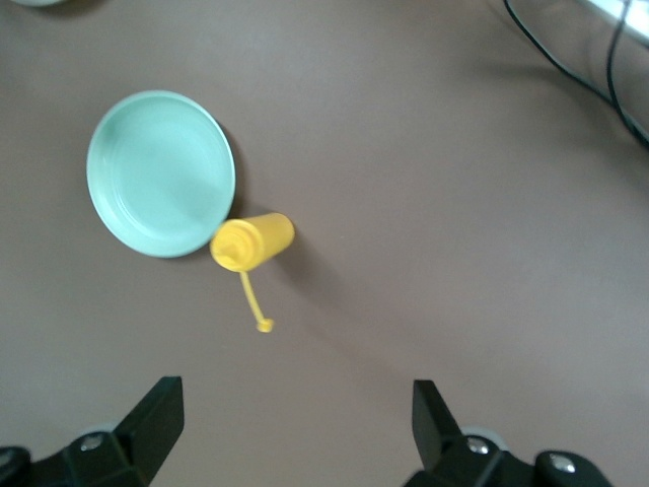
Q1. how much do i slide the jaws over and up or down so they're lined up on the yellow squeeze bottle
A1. You'd go 5.9cm left and 4.0cm up.

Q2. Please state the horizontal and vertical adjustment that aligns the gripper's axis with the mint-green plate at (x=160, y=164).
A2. I'd say 19.8cm left and 12.2cm up.

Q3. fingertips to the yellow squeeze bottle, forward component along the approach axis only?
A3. I'd say 18.7cm.

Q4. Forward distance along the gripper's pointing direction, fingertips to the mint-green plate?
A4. Roughly 35.2cm.

